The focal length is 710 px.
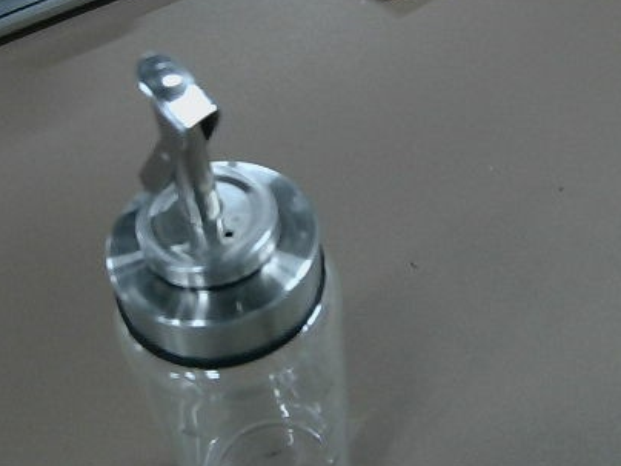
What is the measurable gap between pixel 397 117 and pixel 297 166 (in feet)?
0.233

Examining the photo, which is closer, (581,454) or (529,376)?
(581,454)

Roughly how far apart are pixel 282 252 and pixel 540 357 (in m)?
0.203

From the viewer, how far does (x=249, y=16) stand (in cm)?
50.3

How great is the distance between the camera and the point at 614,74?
1.443 ft

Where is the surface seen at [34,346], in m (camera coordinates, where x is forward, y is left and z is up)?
(0.345, 0.134, -0.055)

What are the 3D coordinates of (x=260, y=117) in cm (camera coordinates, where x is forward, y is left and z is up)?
(43.7, 3.1, 7.1)

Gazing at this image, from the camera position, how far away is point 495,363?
0.325 meters

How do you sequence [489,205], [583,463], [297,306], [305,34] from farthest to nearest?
[305,34] > [489,205] > [583,463] > [297,306]

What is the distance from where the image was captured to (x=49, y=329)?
351 millimetres

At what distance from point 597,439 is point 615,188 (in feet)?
0.473

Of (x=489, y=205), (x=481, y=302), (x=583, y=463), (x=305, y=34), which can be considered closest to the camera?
(x=583, y=463)

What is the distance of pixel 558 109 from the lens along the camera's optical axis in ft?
1.391

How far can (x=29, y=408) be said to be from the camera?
325mm

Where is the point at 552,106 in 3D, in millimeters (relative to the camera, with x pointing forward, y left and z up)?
(426, -145, 76)

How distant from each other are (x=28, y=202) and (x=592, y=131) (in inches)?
12.88

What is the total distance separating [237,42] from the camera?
485 mm

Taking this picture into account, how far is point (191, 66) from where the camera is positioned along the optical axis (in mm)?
471

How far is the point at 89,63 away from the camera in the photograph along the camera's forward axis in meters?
0.481

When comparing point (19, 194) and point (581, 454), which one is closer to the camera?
point (581, 454)

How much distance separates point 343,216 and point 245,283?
22.8cm

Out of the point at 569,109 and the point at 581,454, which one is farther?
the point at 569,109

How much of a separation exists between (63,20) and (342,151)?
249 mm
